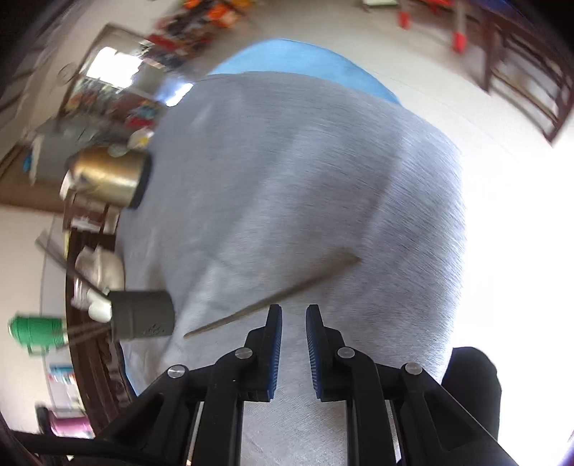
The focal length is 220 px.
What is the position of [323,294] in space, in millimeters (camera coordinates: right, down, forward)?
(25, 32, 165)

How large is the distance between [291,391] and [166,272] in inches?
10.92

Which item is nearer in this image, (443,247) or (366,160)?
(443,247)

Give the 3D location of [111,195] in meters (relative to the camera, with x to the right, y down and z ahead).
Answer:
(-0.391, -0.125, 0.349)

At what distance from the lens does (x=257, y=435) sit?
0.190 m

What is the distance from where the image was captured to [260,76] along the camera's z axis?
0.690 feet

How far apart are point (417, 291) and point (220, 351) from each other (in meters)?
0.215

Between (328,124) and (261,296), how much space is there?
164mm

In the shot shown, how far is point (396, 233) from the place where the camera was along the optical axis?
133mm

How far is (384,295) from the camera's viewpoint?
13.7 cm

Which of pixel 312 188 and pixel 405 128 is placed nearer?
pixel 405 128

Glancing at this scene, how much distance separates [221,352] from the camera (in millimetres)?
229

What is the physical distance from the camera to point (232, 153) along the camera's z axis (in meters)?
0.246

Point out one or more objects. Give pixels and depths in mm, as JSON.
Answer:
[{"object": "grey cloth", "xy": [287, 161], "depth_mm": 192}, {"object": "grey holder cup", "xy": [142, 315], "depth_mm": 232}, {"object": "lone chopstick", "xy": [273, 298], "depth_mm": 191}]

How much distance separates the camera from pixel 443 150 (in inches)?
4.20

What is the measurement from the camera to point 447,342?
0.107 m

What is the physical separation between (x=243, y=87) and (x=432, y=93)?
820 millimetres

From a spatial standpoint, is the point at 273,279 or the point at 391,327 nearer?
the point at 391,327
